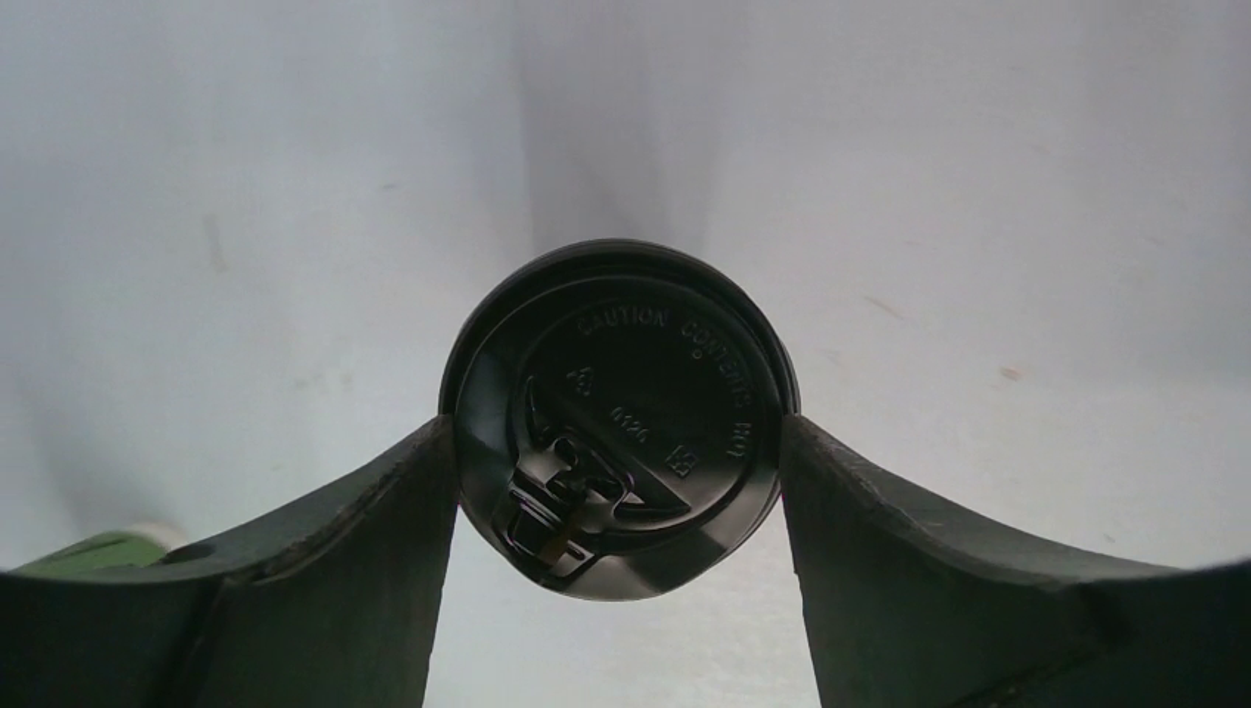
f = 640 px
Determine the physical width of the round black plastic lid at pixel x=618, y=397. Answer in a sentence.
I'd put it at 8.3 cm.
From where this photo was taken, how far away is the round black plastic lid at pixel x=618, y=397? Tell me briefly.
Estimated at 14.5 cm.
